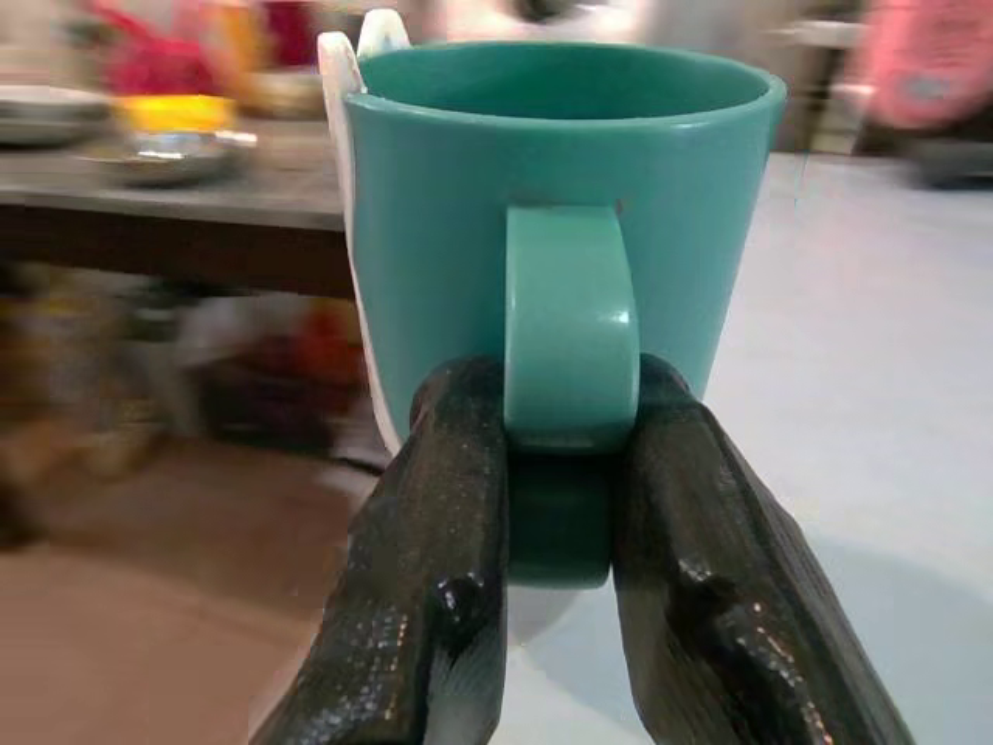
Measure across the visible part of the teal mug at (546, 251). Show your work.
Actual size ≈ 7.1 cm
Edges: (347, 224), (733, 277)
Apparent size = √((733 − 347)² + (277 − 224)²) = 390 px
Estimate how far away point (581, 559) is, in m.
0.078
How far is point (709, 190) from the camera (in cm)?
9.3
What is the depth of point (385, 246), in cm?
10.5
